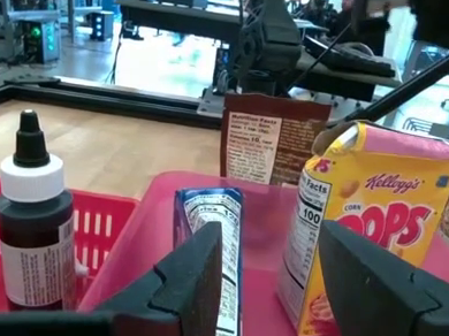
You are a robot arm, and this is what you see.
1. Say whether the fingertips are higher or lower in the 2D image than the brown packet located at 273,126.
lower
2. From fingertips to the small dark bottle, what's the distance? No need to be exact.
about 12 cm
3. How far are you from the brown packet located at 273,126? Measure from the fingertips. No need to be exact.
about 19 cm
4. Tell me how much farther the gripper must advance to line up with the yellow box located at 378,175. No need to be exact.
about 8 cm
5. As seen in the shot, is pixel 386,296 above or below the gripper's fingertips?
below
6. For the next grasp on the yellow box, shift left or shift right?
right
